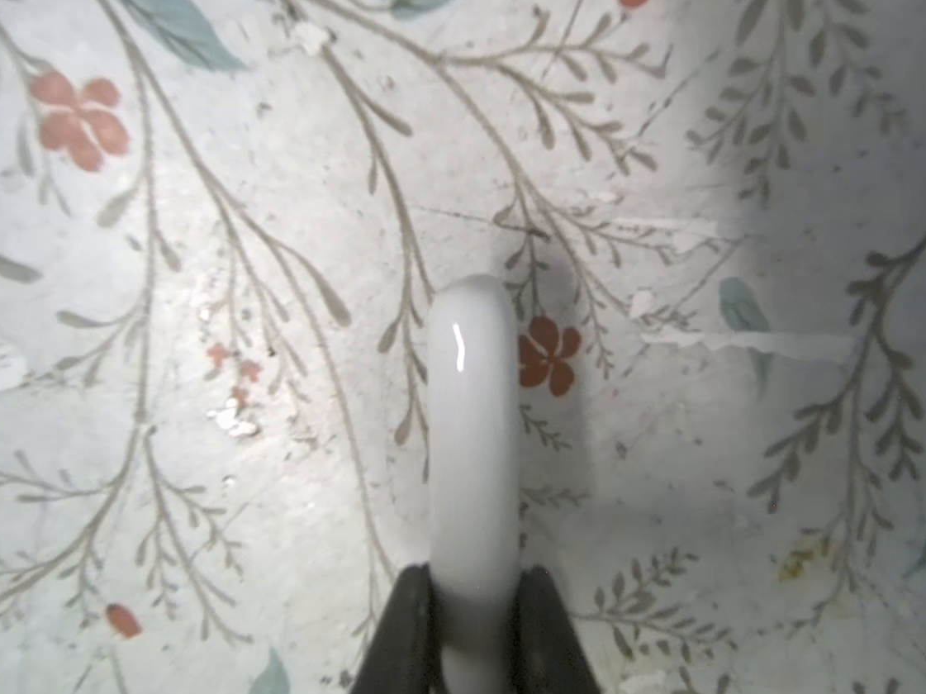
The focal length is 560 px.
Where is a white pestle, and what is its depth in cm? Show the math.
Position in the image: (470, 549)
Edges: (430, 533), (519, 533)
Apparent size = 519 - 430 = 89 px
True size ~ 1.3 cm
Depth = focal length * true size / apparent size = 560 * 1.3 / 89 = 8.2 cm
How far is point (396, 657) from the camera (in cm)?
6.9
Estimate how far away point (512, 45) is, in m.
0.092
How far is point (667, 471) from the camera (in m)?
0.112
